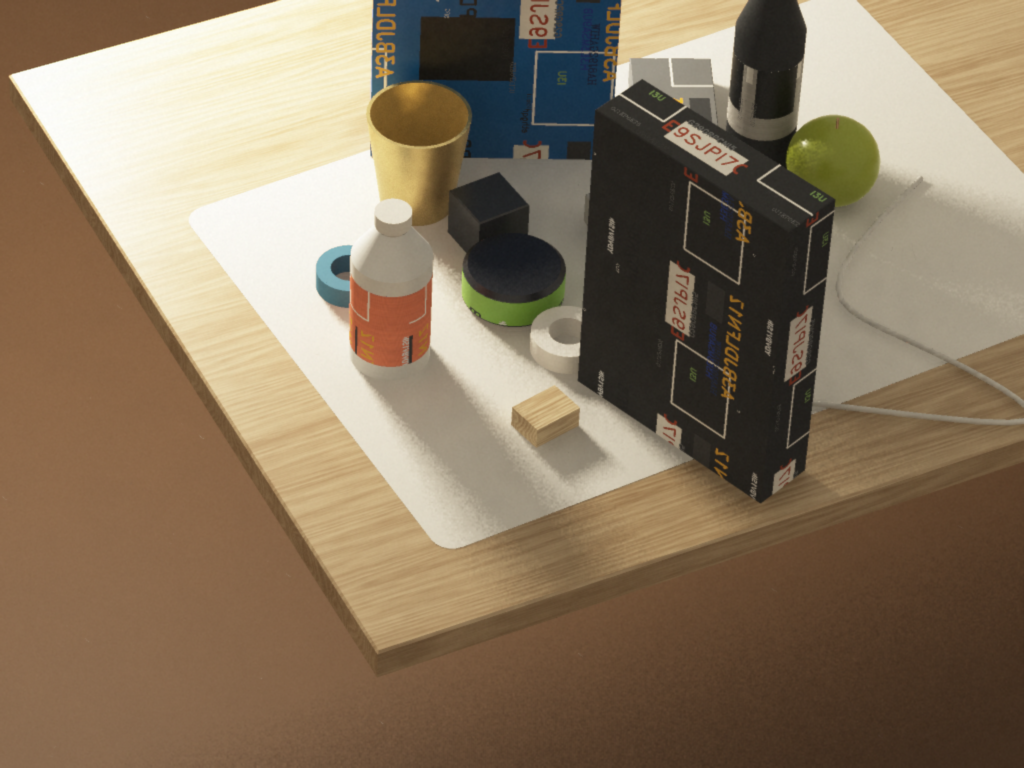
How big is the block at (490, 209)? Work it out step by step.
Physical span ~ 6.8 cm
Edge pixels: (448, 223), (523, 199)
Span in the image = sqrt((523 - 448)**2 + (223 - 199)**2) = 79 px
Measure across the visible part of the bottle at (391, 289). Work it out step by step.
Physical span ~ 6.5 cm
Edge pixels: (350, 288), (431, 290)
Span in the image = sqrt((431 - 350)**2 + (290 - 288)**2) = 81 px
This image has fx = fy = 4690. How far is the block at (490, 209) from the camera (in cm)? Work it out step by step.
Distance = focal length * physical span / span in the image = 4690 * 6.8 / 79 = 403.7 cm
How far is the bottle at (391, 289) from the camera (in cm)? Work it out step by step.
Distance = focal length * physical span / span in the image = 4690 * 6.5 / 81 = 376.4 cm
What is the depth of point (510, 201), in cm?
387.6
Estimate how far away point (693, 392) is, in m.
3.69
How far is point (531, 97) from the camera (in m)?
3.94
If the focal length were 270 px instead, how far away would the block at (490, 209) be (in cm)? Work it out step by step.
Distance = focal length * physical span / span in the image = 270 * 6.8 / 79 = 23.2 cm
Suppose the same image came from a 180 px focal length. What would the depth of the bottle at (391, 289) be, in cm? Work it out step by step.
Distance = focal length * physical span / span in the image = 180 * 6.5 / 81 = 14.4 cm
